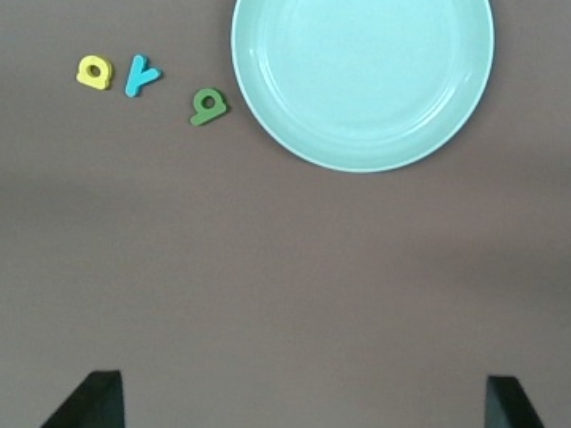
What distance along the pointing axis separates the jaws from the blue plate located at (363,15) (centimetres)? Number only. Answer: 33.3
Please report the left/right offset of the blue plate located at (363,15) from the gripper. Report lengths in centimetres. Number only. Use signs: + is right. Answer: 2.4
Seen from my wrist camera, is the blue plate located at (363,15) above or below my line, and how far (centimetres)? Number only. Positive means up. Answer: 13.9
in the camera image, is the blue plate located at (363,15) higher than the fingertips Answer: yes
